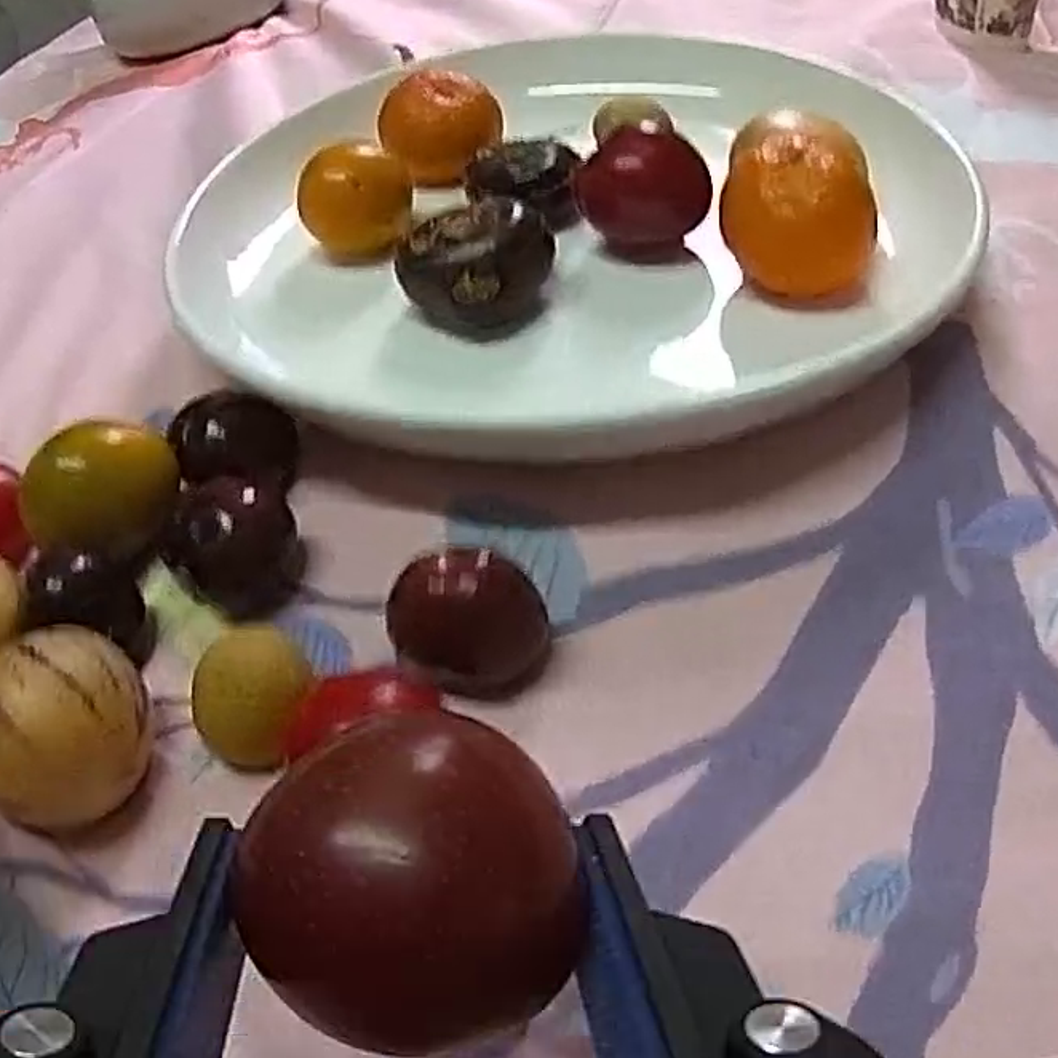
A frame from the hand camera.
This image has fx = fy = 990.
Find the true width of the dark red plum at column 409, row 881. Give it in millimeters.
Approximately 39 mm.

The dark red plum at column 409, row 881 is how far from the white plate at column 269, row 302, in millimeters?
I get 241 mm.

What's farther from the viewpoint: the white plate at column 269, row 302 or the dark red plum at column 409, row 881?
It's the white plate.

